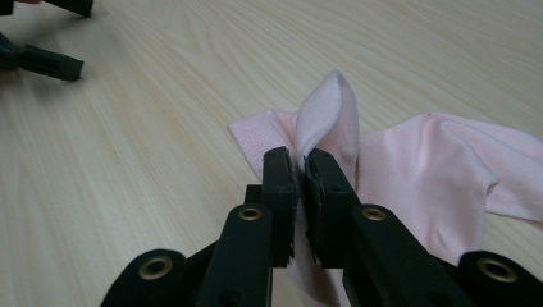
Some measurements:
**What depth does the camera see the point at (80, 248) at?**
Its depth is about 183 mm.

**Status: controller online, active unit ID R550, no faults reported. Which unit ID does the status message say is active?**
R550

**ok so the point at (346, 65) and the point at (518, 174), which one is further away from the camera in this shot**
The point at (346, 65) lies farther out.

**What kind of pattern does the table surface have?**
Light wood grain

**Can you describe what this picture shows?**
A black gripper is pinching a piece of pale pink fabric on a light wooden surface, with part of another black device at the upper left.

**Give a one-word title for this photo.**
Grasping

